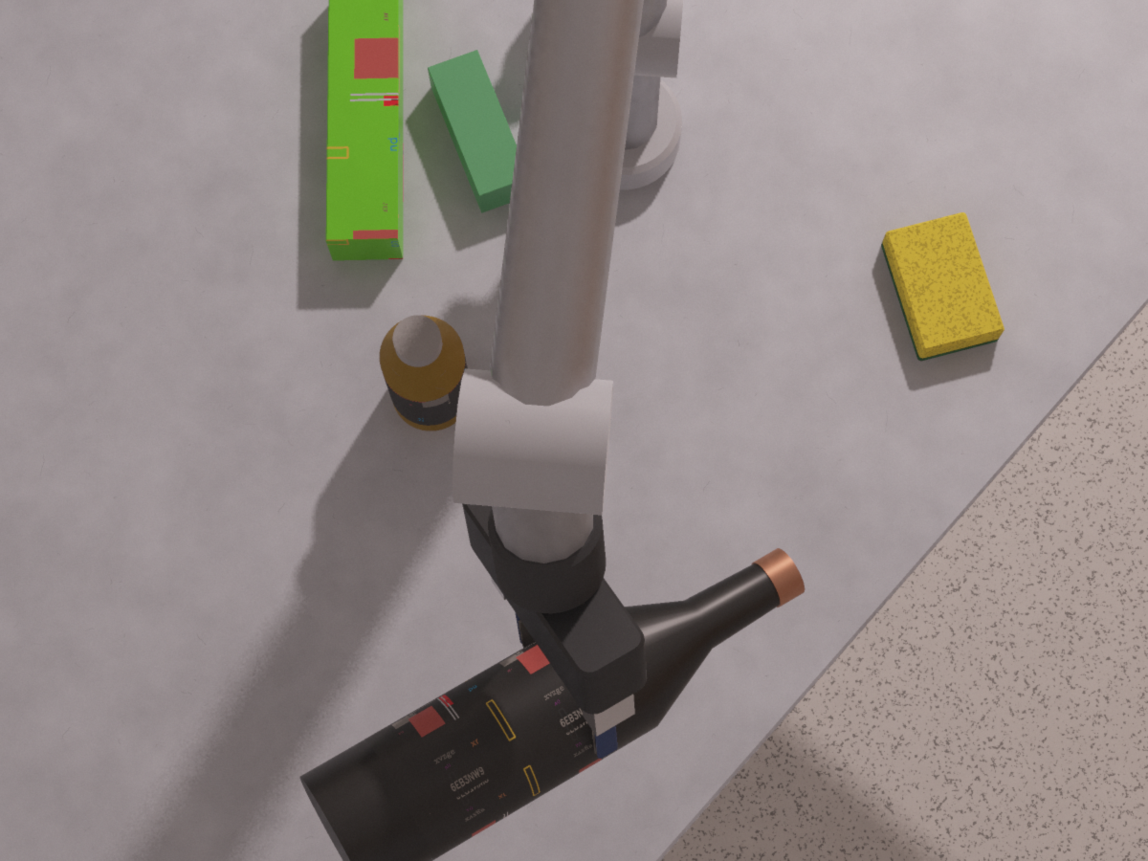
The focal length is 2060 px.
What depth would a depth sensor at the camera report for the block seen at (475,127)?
1.42 m.
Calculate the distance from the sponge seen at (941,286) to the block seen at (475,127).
0.34 m.
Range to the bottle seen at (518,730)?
1.11 m.
